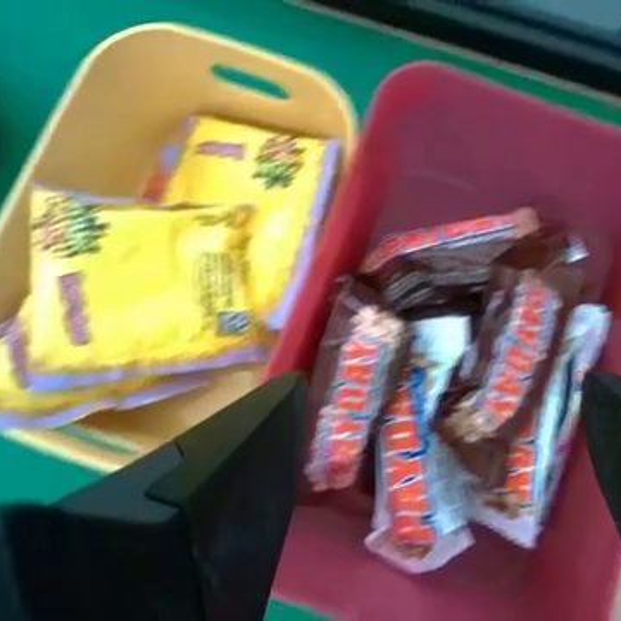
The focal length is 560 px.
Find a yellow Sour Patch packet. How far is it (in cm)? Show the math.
Pixel: (142, 307)
Edge pixels: (147, 209), (147, 373)
Apparent size = 373 - 209 = 164 px
True size ~ 6.0 cm
Distance from the camera = focal length * true size / apparent size = 560 * 6.0 / 164 = 20.5 cm
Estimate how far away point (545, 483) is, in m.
0.219
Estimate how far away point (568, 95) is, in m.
0.280
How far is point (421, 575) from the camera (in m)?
0.220
